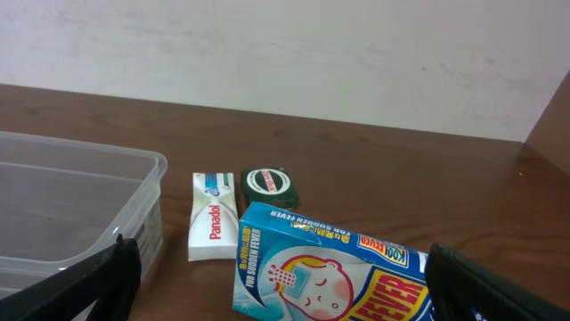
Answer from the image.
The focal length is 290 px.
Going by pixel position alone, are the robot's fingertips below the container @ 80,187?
yes
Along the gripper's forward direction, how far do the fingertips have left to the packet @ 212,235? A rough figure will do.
approx. 15 cm
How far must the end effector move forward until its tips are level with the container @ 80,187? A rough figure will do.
approx. 18 cm
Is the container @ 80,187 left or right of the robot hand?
left
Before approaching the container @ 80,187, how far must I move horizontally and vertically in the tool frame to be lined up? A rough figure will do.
left by 21 cm, down by 8 cm
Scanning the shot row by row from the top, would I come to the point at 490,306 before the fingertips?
no
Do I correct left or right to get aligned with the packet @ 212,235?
left
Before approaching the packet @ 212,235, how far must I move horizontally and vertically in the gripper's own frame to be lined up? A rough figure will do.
left by 7 cm, down by 11 cm
